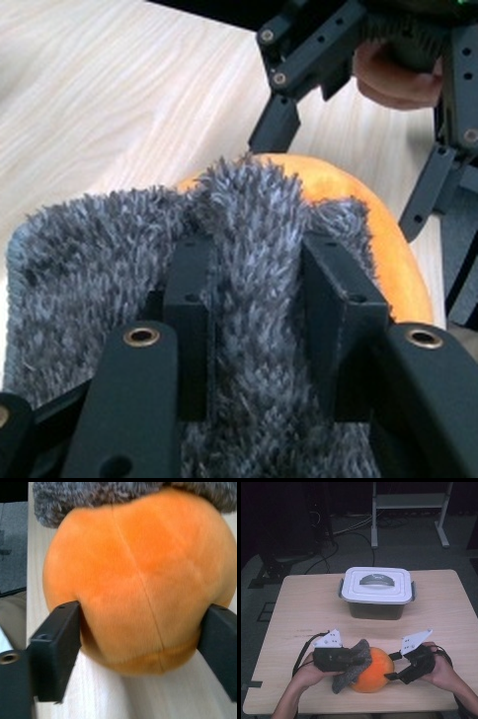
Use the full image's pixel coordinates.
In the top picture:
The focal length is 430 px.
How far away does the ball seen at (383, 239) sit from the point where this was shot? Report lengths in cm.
around 14.7 cm
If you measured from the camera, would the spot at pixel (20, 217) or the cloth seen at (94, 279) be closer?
the cloth seen at (94, 279)
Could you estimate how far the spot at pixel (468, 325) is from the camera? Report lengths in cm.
around 54.9 cm
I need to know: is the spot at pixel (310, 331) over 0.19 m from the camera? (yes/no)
no
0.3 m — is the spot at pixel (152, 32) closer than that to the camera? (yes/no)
no
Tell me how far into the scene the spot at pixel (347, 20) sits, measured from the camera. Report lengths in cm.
around 18.2 cm
